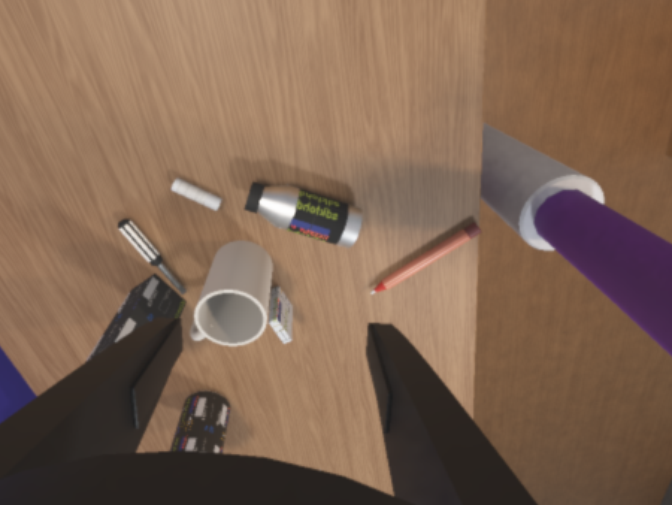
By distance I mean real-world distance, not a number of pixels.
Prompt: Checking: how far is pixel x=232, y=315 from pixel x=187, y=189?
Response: 144 mm

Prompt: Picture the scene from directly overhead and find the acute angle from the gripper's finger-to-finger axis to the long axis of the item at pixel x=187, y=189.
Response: 28°

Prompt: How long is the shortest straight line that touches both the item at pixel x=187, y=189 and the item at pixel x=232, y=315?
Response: 44 mm

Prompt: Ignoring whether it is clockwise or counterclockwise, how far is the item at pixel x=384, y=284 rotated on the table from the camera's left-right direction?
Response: 36°

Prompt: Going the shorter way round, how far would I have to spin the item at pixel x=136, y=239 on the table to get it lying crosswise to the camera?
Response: 63°

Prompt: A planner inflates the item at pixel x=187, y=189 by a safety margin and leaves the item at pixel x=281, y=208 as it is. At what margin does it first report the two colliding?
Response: 26 mm

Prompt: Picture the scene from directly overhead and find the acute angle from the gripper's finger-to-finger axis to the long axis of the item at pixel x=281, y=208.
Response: 18°

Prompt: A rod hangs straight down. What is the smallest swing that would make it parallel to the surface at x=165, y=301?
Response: 0°

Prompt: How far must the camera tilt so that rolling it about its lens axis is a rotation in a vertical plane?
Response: 58°

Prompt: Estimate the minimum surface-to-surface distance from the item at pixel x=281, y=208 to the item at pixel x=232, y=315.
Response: 43 mm

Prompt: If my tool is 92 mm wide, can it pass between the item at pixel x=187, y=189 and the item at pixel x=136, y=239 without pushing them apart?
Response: no

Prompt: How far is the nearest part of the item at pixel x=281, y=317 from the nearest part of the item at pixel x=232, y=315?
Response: 12 mm

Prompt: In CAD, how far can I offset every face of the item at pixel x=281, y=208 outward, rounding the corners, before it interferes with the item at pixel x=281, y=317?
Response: 89 mm

